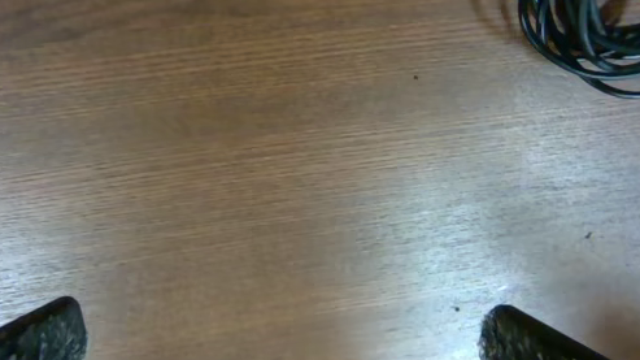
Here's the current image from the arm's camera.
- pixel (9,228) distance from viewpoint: 19 centimeters
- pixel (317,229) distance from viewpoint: 22 centimeters
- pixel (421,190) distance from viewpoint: 22 centimeters
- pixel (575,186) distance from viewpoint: 24 centimeters
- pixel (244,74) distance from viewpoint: 18 centimeters
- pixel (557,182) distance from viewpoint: 24 centimeters
